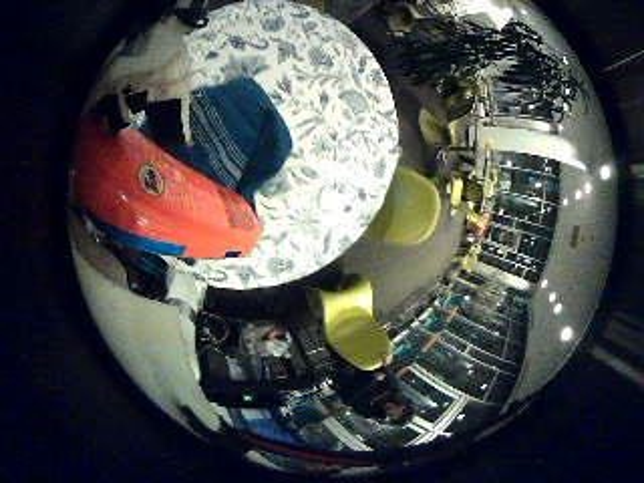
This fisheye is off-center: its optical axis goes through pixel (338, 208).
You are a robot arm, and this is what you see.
real distance the blue cloth @ (x=236, y=131) to the blue-flowered cover @ (x=333, y=151): 0.26 meters
depth reading for the blue-flowered cover @ (x=333, y=151): 0.43 meters
the surface at (x=355, y=149) depth value: 0.47 meters
depth reading for the surface at (x=351, y=63): 0.39 meters
the surface at (x=455, y=300) or the blue cloth @ (x=236, y=131) nearer camera: the blue cloth @ (x=236, y=131)
depth reading for the surface at (x=435, y=280): 3.75 meters
proximity winner the surface at (x=443, y=248) vs the surface at (x=345, y=274): the surface at (x=345, y=274)
the surface at (x=419, y=260) camera distance: 2.72 meters
